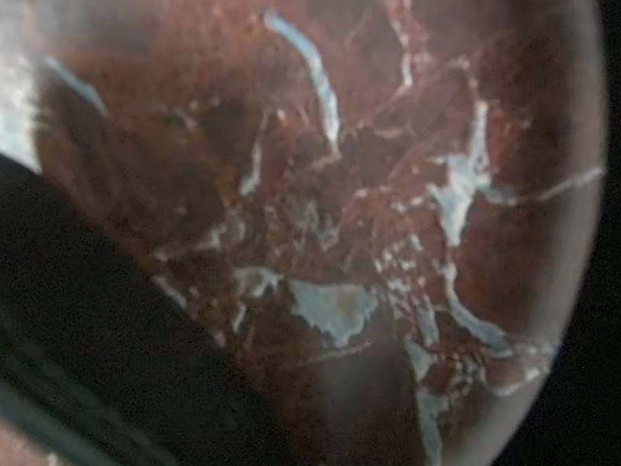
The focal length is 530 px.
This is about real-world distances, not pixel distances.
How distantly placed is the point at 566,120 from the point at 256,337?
2.07 inches

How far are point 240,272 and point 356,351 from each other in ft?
0.077

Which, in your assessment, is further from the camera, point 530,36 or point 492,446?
point 492,446

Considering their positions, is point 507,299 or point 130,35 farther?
point 507,299

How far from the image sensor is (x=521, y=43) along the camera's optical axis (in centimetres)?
6.6

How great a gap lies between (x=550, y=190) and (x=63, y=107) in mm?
66

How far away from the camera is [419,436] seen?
0.097 m

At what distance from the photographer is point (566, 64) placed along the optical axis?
68 mm

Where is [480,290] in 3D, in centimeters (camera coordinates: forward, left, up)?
(8.4, -2.6, -0.8)

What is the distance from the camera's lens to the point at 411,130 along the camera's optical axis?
7.0 centimetres

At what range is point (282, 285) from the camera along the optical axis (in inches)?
3.08

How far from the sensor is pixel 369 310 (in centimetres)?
8.3

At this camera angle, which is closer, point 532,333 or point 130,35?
point 130,35

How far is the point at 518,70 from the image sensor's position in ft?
0.222

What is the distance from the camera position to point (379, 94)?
0.218 ft

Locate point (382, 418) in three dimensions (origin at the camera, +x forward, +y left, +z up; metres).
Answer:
(0.094, -0.012, -0.029)

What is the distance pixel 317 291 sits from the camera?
80mm

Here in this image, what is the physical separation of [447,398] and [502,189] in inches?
1.46

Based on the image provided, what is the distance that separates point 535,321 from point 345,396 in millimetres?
33

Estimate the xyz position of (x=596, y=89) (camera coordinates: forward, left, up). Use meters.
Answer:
(0.070, -0.038, 0.018)

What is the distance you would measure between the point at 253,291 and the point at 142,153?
0.025 metres
